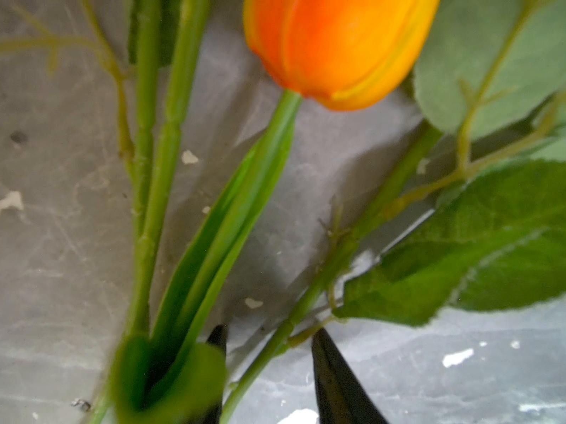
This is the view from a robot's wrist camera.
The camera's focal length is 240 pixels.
### Which of these two is further from the camera: pixel 10,61, pixel 301,337?
[1] pixel 10,61
[2] pixel 301,337
2

### Let me know whether pixel 190,194 is farther from the camera than 38 mm.
[1] Yes
[2] No
1

### What's the range from the camera to pixel 278,307?
[1] 46 mm
[2] 95 mm
2

